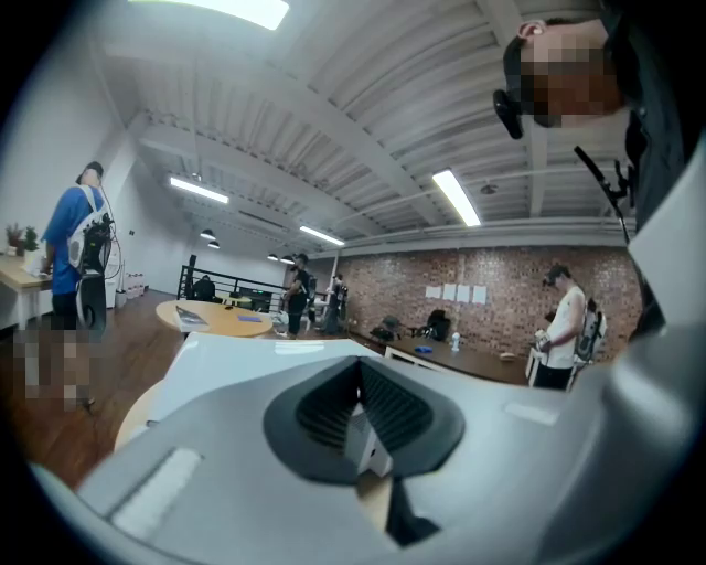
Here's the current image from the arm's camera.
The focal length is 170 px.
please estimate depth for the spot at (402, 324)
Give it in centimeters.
330.8 cm
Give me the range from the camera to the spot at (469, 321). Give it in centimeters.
239.5 cm
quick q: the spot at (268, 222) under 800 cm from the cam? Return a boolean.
True
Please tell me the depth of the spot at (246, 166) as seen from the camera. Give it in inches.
79.8 in
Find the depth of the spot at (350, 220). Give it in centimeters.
338.3 cm
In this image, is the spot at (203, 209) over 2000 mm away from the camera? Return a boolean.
True
